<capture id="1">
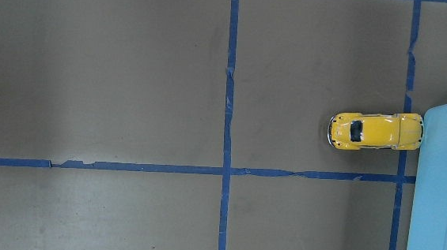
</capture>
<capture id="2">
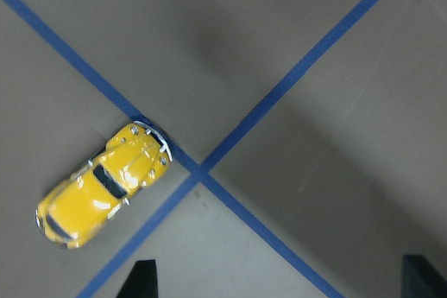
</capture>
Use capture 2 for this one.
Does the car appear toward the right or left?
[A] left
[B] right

A

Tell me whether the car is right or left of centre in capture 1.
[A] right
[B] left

A

